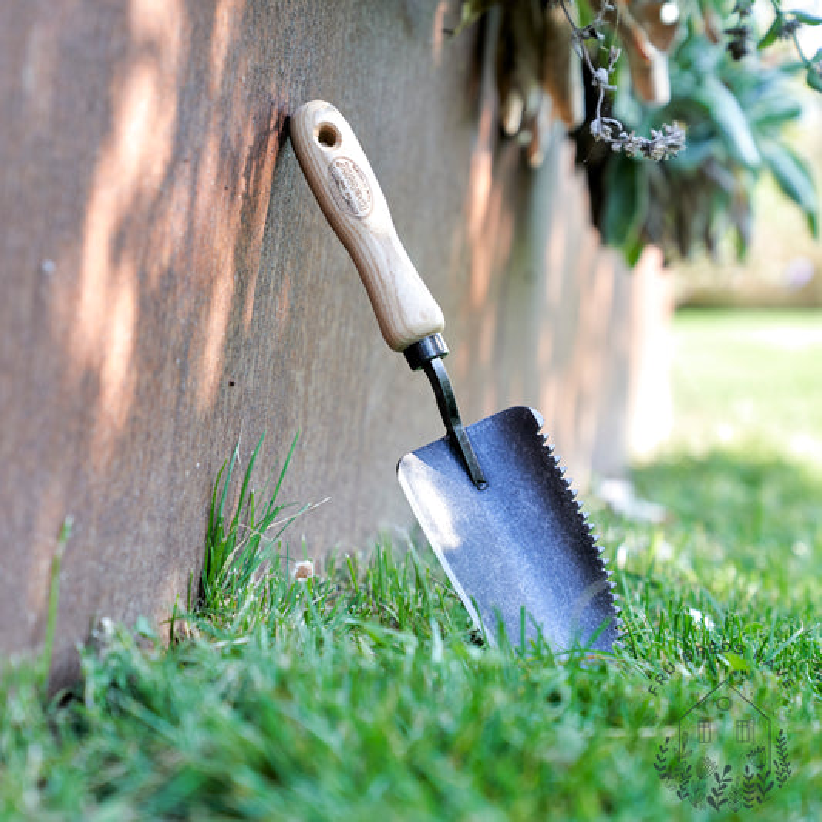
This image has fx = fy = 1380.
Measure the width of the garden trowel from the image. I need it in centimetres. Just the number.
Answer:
6.8
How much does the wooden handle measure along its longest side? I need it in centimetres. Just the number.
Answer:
11.9
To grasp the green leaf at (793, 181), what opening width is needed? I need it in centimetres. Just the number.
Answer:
2.5
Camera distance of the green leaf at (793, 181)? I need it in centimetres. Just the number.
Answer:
105.9
